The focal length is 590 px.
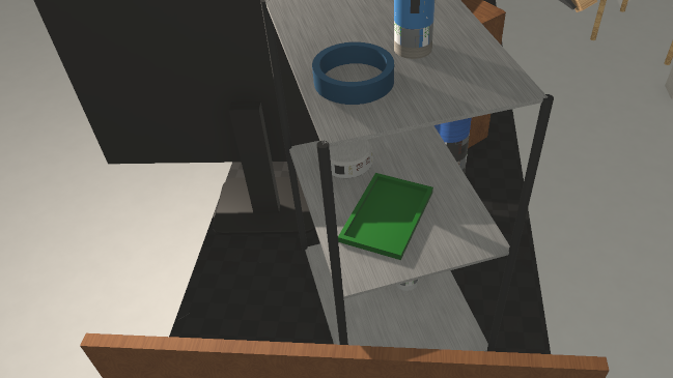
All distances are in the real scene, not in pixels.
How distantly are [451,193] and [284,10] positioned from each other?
368mm

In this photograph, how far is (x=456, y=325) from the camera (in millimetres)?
1052

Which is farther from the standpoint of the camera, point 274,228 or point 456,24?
point 274,228

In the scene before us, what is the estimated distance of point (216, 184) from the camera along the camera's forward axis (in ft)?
7.589

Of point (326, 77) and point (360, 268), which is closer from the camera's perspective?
point (326, 77)

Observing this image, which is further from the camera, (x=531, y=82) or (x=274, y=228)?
(x=274, y=228)

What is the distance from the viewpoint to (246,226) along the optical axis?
1263 millimetres

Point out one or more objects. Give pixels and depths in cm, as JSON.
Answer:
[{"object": "tray", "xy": [386, 215], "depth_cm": 89.3}, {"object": "monitor", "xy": [188, 80], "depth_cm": 109.7}]

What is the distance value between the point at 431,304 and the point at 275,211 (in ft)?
1.321

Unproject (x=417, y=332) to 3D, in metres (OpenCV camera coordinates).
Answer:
(0.145, 0.259, 1.047)

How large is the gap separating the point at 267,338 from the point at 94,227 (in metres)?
1.344

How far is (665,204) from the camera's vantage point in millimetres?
2081

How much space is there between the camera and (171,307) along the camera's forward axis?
1.907 metres

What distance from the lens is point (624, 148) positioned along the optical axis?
91.32 inches

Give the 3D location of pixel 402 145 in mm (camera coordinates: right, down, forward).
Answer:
(115, -75, 1017)

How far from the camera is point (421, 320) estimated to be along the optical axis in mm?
1066

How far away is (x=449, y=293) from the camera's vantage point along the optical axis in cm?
110.4

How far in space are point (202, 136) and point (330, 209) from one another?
1.933ft
